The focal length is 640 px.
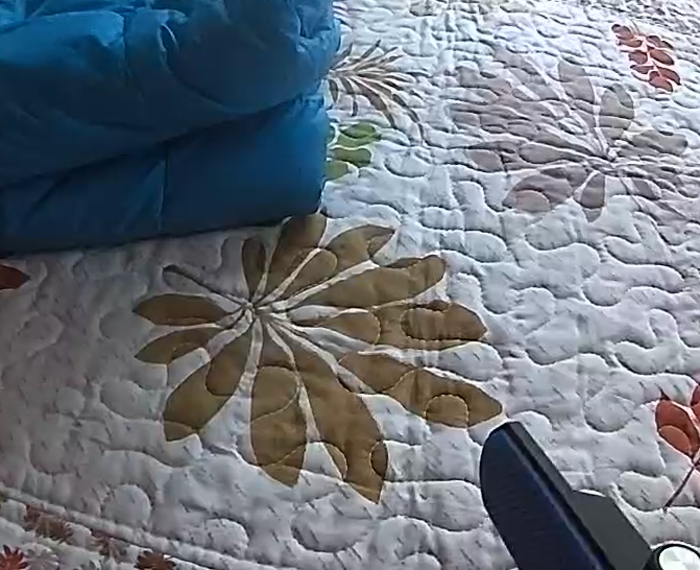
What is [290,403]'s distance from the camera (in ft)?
0.808

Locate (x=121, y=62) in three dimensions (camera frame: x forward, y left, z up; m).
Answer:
(0.230, 0.088, 0.088)

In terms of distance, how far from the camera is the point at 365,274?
11.48 inches

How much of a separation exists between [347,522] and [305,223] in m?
0.149

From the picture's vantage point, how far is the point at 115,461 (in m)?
0.221

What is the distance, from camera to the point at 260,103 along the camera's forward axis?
247mm

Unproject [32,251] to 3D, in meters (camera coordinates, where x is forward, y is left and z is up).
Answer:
(0.282, 0.152, 0.015)

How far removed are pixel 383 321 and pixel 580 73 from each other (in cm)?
27.7

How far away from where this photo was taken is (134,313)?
26.7 cm

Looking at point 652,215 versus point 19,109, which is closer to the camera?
point 19,109

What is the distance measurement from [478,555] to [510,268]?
0.459 feet

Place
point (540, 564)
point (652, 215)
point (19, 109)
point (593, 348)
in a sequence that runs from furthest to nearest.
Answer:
point (652, 215) → point (593, 348) → point (19, 109) → point (540, 564)

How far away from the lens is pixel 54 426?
0.743 feet

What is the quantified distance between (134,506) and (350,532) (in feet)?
0.254

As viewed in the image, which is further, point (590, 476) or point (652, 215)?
point (652, 215)

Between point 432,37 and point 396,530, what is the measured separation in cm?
35.6

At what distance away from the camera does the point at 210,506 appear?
214 mm

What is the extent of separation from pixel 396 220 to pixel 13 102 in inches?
7.38

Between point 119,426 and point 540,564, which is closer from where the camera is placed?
point 540,564

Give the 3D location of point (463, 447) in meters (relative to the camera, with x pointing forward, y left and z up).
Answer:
(0.238, -0.045, -0.061)

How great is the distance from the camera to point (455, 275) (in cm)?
29.7

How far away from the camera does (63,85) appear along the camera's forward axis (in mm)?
229

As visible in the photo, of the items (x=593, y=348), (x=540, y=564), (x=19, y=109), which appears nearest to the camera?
(x=540, y=564)
